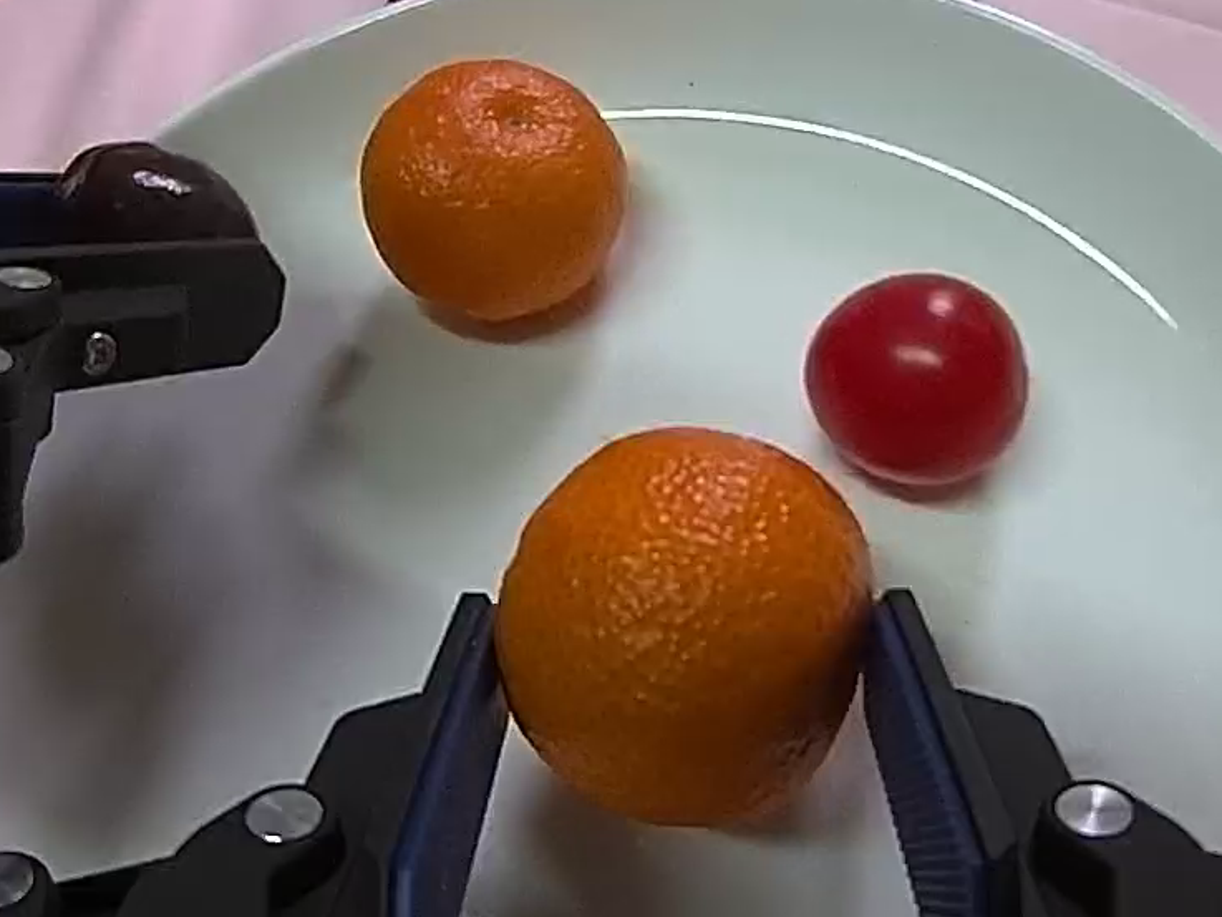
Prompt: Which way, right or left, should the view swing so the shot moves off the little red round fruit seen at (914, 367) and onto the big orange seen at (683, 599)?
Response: Left

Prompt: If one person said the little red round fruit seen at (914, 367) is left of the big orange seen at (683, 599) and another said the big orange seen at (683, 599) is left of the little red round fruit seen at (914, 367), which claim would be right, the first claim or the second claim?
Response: The second claim

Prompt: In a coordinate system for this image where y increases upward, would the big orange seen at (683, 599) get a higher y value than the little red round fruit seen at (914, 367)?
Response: No

